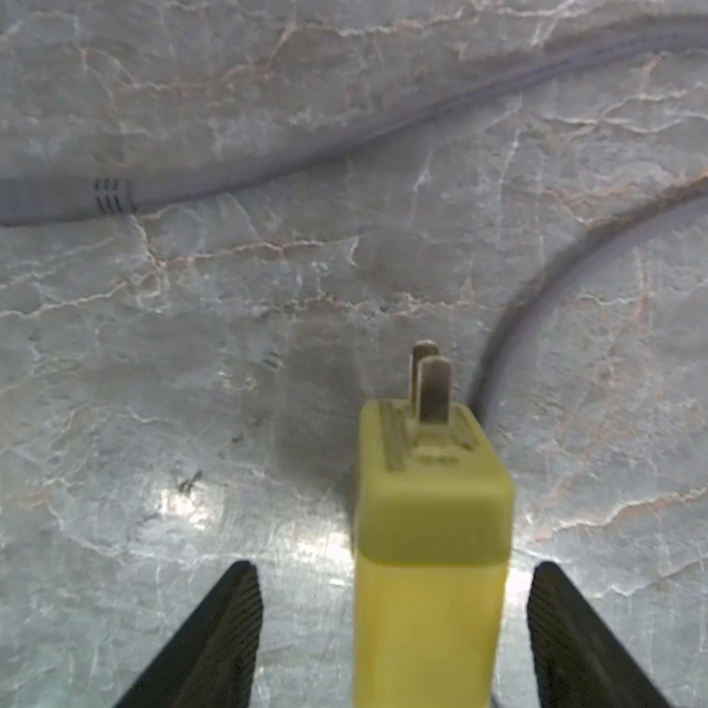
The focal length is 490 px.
Right now, the yellow-green charger adapter is 2.0 centimeters from the gripper tips.
